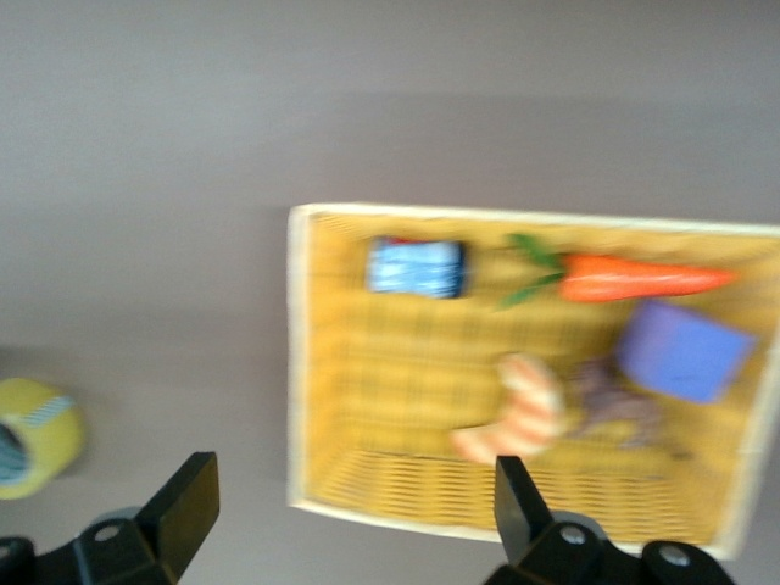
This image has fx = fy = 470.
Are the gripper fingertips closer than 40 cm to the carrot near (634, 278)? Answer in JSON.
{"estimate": true}

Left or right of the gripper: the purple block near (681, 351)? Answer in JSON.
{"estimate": "right"}

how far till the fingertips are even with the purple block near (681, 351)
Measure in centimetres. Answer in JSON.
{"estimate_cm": 20.2}

